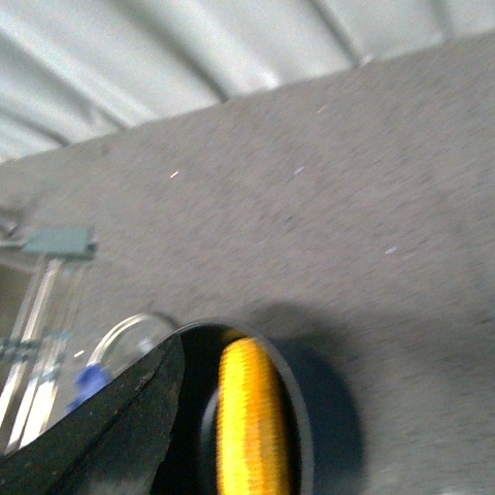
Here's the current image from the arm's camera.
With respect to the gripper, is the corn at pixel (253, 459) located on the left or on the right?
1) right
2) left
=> 2
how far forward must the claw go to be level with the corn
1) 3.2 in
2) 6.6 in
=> 1
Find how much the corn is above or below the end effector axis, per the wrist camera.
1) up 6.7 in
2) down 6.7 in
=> 2
